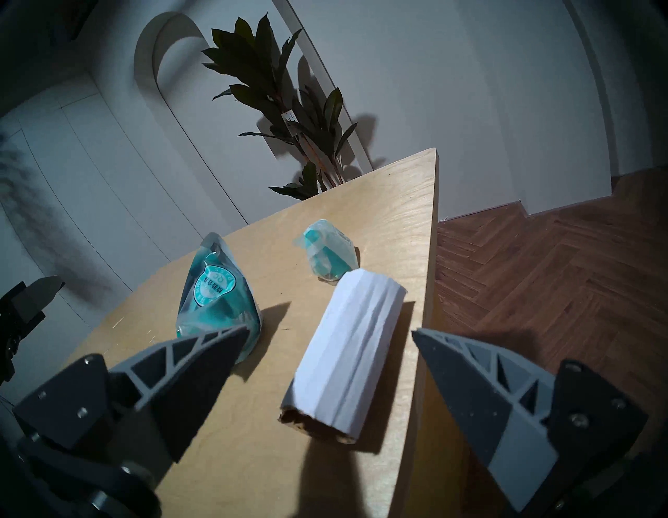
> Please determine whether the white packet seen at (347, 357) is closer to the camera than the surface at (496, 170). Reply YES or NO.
YES
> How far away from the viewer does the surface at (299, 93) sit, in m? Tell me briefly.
Around 1.332 m.
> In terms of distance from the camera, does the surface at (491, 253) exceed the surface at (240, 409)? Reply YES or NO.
YES
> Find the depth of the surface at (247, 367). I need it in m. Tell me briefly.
Somewhere near 0.206 m.
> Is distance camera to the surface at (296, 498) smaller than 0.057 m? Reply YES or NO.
NO
